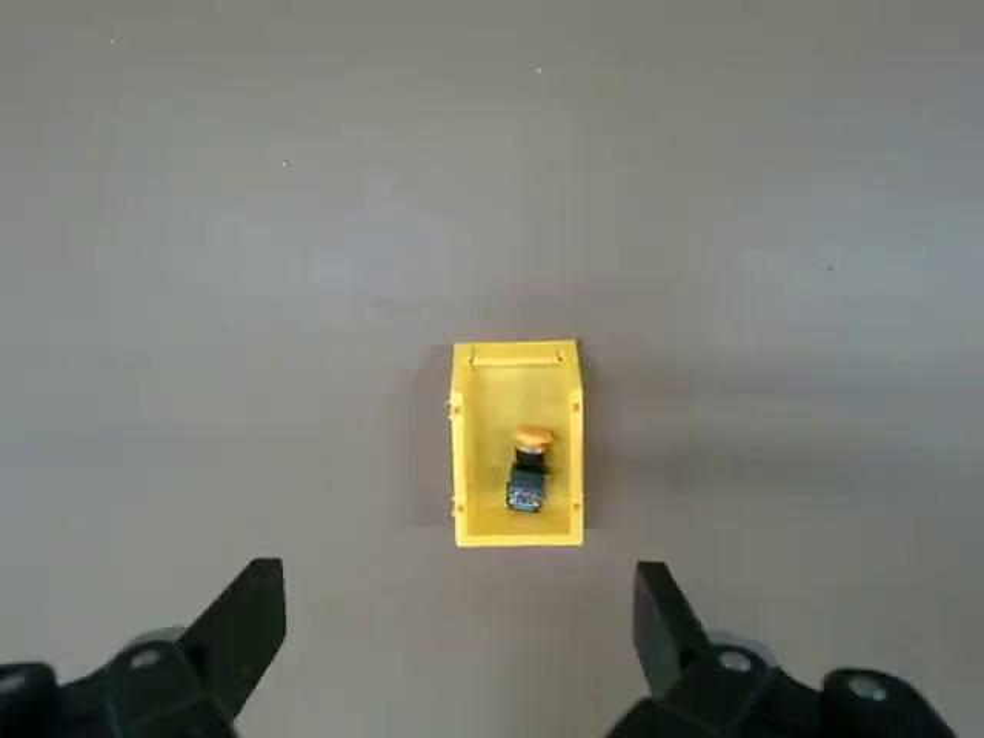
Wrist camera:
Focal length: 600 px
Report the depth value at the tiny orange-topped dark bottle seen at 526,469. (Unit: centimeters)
58.3 cm
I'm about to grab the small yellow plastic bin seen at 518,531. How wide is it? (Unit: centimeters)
11.8 cm
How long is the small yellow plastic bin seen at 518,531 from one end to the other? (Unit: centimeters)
19.3 cm
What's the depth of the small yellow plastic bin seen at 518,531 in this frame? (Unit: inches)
21.8 in
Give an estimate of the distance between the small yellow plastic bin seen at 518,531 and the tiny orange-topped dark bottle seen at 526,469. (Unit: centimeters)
6.1 cm
